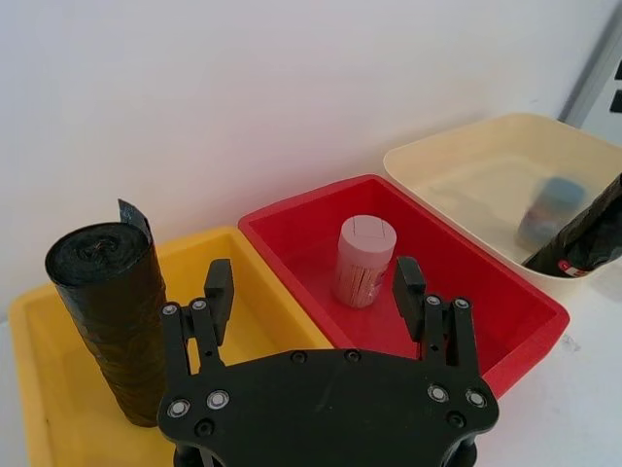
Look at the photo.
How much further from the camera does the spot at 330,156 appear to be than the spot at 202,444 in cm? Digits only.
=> 39.0
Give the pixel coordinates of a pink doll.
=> pink doll not visible
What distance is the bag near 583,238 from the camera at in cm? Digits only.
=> 34.1
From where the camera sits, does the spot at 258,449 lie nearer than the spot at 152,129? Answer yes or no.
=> yes
